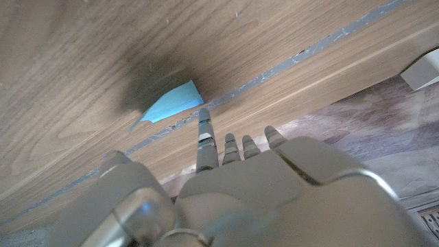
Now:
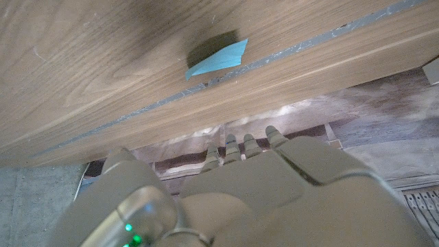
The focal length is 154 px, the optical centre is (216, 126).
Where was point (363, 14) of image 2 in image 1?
[319, 38]
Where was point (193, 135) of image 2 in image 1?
[182, 173]
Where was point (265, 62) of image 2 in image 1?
[230, 96]
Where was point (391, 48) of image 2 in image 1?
[361, 63]
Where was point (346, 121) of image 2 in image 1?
[338, 138]
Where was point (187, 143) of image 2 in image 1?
[176, 183]
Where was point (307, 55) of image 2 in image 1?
[275, 83]
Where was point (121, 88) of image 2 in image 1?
[75, 147]
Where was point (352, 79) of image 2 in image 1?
[333, 96]
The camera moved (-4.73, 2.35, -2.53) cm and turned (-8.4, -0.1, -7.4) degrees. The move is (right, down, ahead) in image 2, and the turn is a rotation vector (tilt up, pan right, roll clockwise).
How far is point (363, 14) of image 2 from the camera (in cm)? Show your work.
In image 1: (319, 38)
Lens distortion: small, but non-square pixels can throw off triangulation
Depth: about 18.1 cm
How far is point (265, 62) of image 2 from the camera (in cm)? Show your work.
In image 1: (230, 96)
Lens distortion: small
With the camera's turn undone = (230, 96) rotated by (8.4, 0.1, 7.4) degrees = (236, 74)
Shift in x = 236 - 265 = -29 px
Pixels from centre = 236 - 216 = 20 px
Depth = (focal length * move right - pixels from centre * move ahead) / shift = (154 * (-4.73) - 20 * (-2.53)) / (-29) = (-728.42 - (-50.6)) / (-29) = -677.82 / (-29) = 23.4 cm
